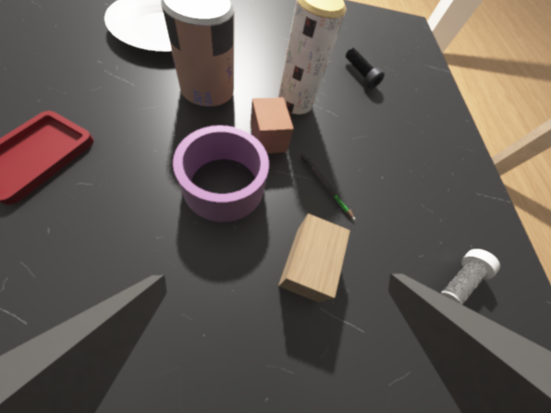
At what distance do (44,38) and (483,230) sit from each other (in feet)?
2.149

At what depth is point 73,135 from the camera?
28.2 cm

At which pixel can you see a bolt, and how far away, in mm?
[471,274], 257 mm

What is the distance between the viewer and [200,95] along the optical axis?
31.5cm

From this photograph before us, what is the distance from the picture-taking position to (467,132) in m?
0.398

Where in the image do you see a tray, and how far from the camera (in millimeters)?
(31, 155), 264 millimeters

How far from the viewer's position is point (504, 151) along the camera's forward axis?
1.275 m

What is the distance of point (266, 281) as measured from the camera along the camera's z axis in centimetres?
24.5

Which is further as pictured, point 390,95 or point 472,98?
point 472,98

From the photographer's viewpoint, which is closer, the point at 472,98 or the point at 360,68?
the point at 360,68

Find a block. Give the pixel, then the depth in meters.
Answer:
[315,260], 0.217 meters

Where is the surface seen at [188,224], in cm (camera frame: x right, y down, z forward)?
(-9.2, 1.9, 25.9)

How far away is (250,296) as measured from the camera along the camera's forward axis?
23.7cm

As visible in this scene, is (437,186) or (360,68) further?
(360,68)

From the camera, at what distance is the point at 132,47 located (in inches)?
14.39

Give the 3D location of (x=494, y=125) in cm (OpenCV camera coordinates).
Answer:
(158.6, -59.0, 172.9)

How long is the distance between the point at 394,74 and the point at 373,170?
23.8cm

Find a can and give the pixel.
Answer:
(310, 46)

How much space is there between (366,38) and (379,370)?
56.0cm

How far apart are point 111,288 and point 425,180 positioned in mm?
392

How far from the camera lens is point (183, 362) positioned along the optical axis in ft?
0.677
